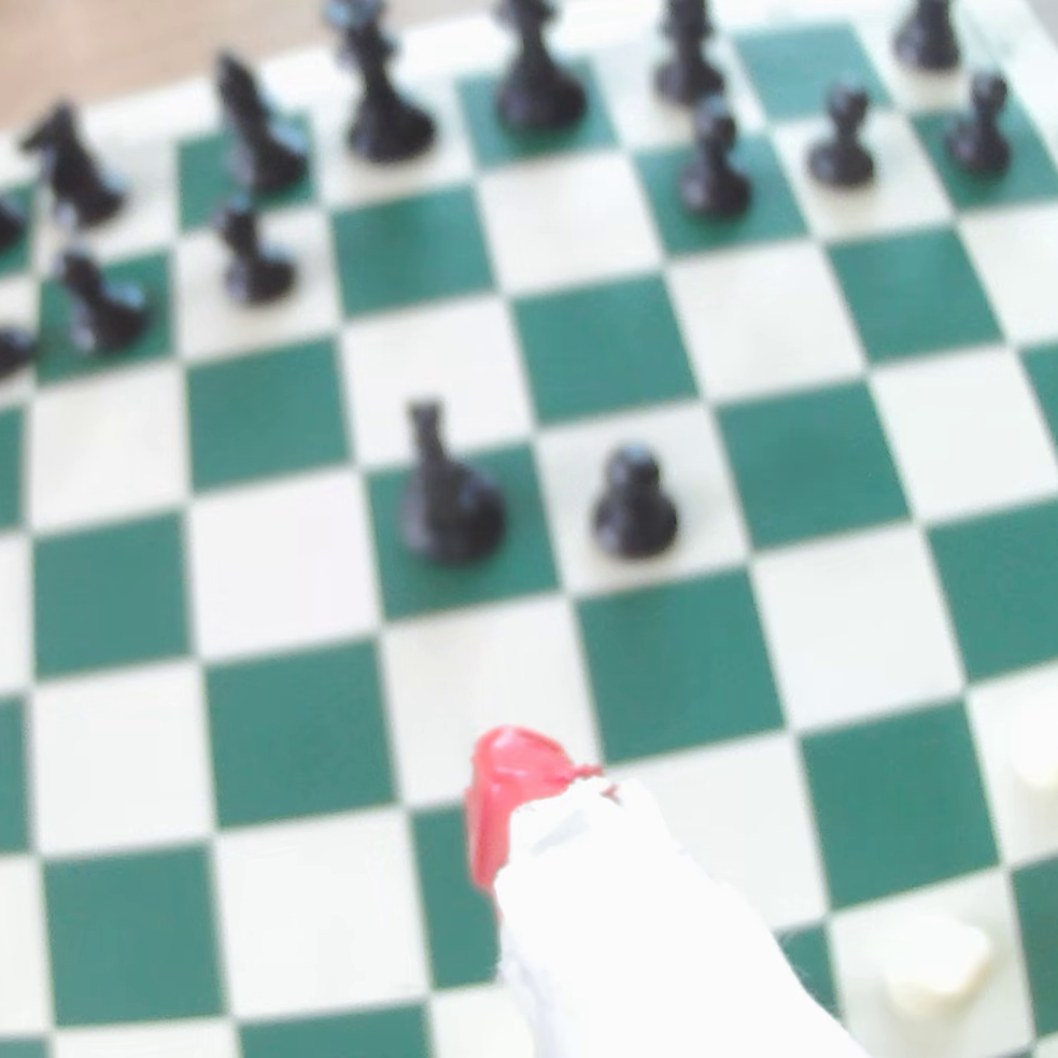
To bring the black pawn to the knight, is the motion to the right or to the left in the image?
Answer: Left
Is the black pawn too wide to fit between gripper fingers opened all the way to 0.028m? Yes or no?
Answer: No
